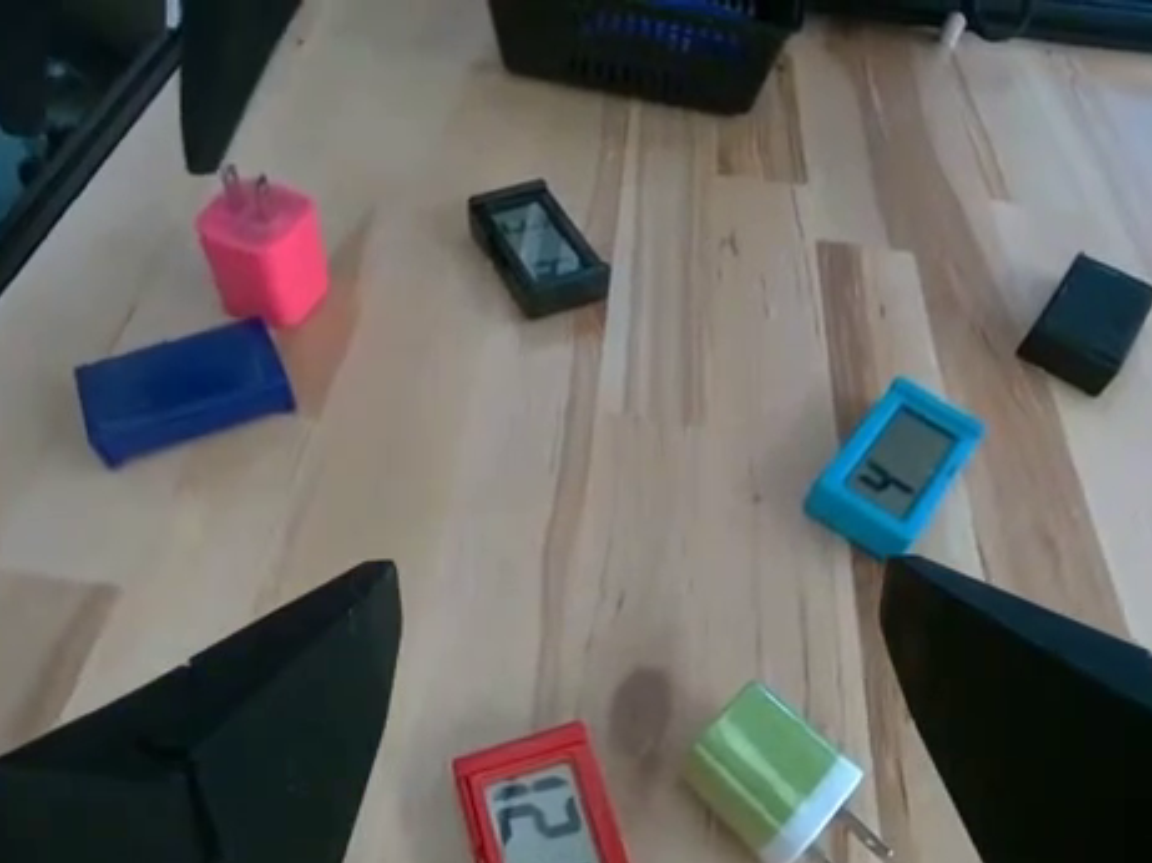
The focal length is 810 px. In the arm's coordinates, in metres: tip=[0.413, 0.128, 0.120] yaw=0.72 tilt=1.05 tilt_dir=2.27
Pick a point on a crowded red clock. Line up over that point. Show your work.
Crowded red clock: pixel (554, 816)
Where the gripper would land: (614, 822)
Gap right in the picture ~ -0.015 m
Gap up in the picture ~ 0.001 m
Picture right, in the arm's axes = (cos(yaw), sin(yaw)) = (cos(0.72), sin(0.72)) = (0.752, 0.659)
Picture up, in the arm's axes = (-sin(yaw), cos(yaw)) = (-0.659, 0.752)
Move = gap right * picture right + gap up * picture up = -0.015 * (0.752, 0.659) + 0.001 * (-0.659, 0.752) = (-0.012, -0.009) m
Target = tip + move = (0.413, 0.128) + (-0.012, -0.009) = (0.401, 0.119) m
Length of the move = sqrt((-0.012)**2 + (-0.009)**2) = 0.015 m
Lined up before the move (within 0.02 m)? 0.015 < 0.02, so yes
